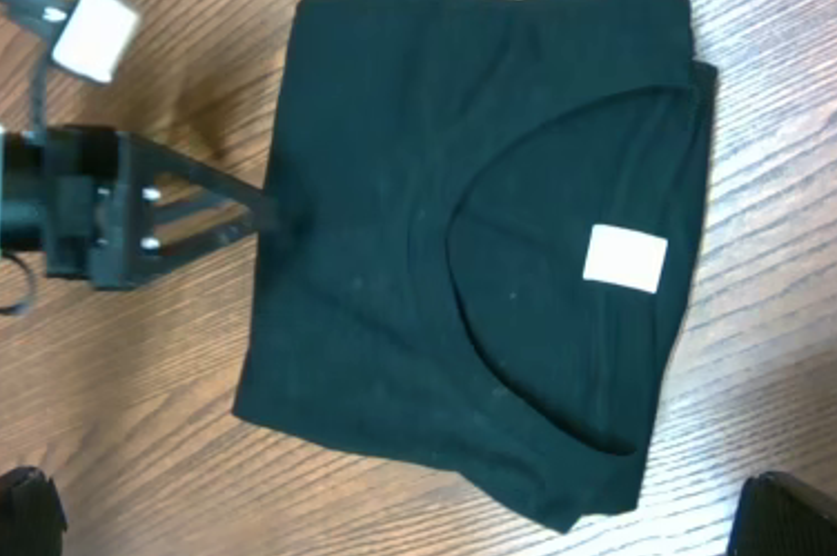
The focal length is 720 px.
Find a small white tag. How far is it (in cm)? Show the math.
Location: (628, 250)
Endpoints: (587, 250), (661, 265)
Span in the image = sqrt((661 - 587)^2 + (265 - 250)^2) = 76 px
Actual span ≈ 3.5 cm
Distance = focal length * actual span / span in the image = 720 * 3.5 / 76 = 33.2 cm
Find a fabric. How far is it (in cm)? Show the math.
Location: (495, 123)
Endpoints: (447, 468), (511, 1)
Span in the image = sqrt((511 - 447)^2 + (468 - 1)^2) = 471 px
Actual span ≈ 24.1 cm
Distance = focal length * actual span / span in the image = 720 * 24.1 / 471 = 36.8 cm
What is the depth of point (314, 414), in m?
0.407
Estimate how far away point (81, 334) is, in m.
0.502
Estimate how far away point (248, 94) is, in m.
0.440
